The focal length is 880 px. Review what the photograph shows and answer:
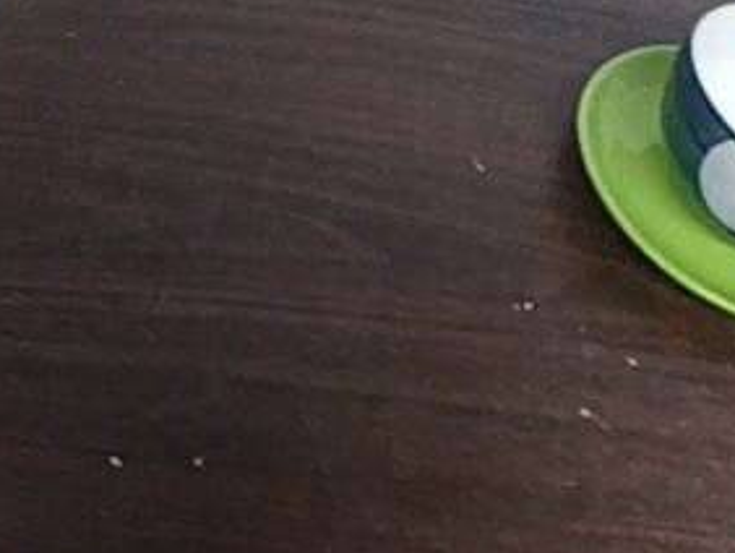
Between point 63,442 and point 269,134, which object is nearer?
point 63,442

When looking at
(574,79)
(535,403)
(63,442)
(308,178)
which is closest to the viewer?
(63,442)

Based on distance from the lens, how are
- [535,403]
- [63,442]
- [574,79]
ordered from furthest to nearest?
[574,79], [535,403], [63,442]

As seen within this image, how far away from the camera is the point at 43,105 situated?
0.342 meters

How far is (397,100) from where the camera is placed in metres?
0.366

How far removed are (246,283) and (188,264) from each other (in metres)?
0.022

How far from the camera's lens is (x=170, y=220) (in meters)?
0.316

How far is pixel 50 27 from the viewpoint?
1.214 ft

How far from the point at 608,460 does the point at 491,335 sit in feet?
0.195

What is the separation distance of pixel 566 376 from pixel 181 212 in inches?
5.93

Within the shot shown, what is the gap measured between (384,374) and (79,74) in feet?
0.611

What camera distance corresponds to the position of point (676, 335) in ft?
1.038

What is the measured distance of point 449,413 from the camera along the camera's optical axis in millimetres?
285

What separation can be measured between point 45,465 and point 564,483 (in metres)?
0.167

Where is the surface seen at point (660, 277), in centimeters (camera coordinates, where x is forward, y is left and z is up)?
(33.1, -11.4, 0.2)

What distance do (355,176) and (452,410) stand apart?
4.07 inches

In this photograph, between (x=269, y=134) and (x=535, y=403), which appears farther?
(x=269, y=134)

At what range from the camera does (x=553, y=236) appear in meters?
0.335

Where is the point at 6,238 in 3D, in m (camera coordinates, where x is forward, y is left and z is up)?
(0.303, 0.131, 0.017)

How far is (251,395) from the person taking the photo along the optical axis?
28.0 cm

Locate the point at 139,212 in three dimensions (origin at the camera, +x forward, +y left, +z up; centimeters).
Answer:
(31.6, 8.3, 2.5)

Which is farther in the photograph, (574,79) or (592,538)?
(574,79)

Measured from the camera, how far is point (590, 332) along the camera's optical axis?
311mm
